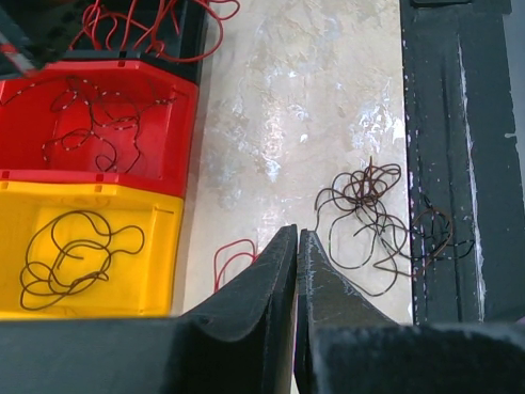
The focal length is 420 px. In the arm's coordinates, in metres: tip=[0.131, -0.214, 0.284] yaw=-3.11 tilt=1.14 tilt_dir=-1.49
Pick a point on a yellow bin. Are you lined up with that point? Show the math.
Yellow bin: at (84, 250)
Going straight down, the gripper lands at: (335, 272)
Error right in the image ≈ -0.256 m
Error up in the image ≈ 0.021 m
Image right, in the arm's axes = (cos(yaw), sin(yaw)) = (cos(-3.11), sin(-3.11)) = (-1.000, -0.032)
Image up, in the arm's axes = (-sin(yaw), cos(yaw)) = (0.032, -1.000)
Move = error right * image right + error up * image up = -0.256 * (-1.000, -0.032) + 0.021 * (0.032, -1.000) = (0.257, -0.013) m
Target = tip + move = (0.131, -0.214) + (0.257, -0.013) = (0.388, -0.227) m
Length of the move = sqrt(0.257^2 + (-0.013)^2) = 0.257 m
Lined up (within 0.02 m)? 0.257 >= 0.02, so no
